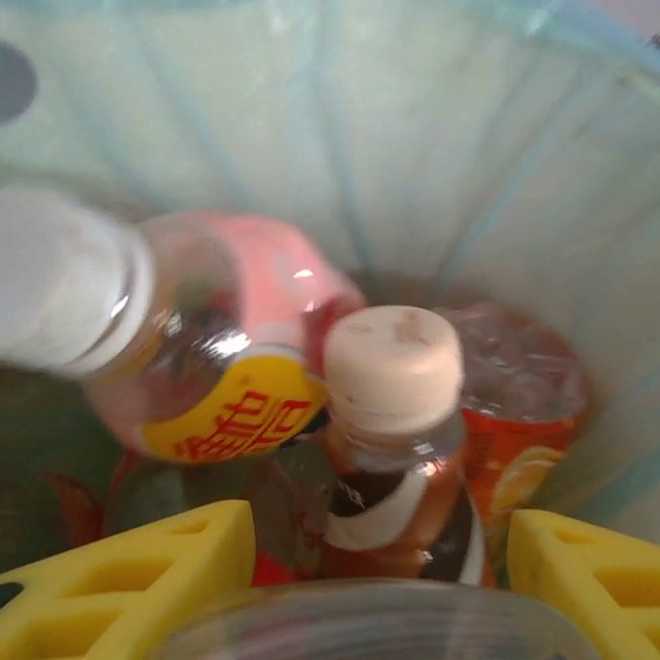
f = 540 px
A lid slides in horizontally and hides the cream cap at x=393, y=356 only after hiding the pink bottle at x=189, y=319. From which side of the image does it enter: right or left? left
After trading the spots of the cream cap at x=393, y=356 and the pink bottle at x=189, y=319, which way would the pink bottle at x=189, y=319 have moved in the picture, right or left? right
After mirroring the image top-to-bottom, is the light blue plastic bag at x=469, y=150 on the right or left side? right
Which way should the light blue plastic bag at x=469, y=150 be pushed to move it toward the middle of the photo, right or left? left
